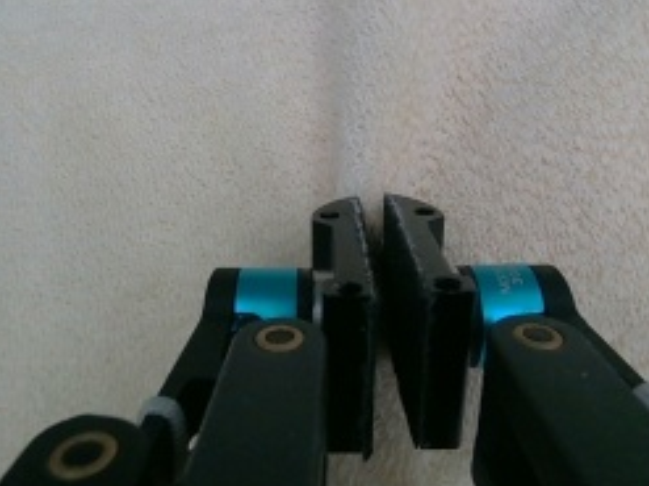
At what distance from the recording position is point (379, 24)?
15.2cm

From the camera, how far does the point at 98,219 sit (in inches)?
6.00

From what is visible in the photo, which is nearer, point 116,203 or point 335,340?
point 335,340

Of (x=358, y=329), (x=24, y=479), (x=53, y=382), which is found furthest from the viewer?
(x=53, y=382)

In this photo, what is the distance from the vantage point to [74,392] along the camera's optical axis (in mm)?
137

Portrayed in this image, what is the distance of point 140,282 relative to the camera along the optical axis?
0.147 metres

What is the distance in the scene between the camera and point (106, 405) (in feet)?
0.443

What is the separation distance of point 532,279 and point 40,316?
12.4 cm

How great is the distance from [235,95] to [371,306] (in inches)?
3.76

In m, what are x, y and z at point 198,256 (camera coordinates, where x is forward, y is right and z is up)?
(0.148, -0.033, -0.003)

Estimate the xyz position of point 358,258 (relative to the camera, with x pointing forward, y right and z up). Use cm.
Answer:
(9.0, 0.5, -0.2)

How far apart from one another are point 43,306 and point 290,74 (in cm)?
9.1

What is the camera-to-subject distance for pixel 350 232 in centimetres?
10.0

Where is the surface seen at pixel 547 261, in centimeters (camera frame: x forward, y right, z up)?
(14.1, 5.5, -0.4)

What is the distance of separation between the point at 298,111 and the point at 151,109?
4.2 centimetres

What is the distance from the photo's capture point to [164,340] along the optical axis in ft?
0.455

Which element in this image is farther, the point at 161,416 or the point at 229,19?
the point at 229,19

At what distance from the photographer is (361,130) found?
14.9 cm

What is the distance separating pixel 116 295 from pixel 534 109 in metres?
0.118

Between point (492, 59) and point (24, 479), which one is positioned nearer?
point (24, 479)

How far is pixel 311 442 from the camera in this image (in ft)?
0.183

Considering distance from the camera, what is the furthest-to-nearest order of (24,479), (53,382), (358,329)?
(53,382)
(358,329)
(24,479)

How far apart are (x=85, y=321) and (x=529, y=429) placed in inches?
4.74
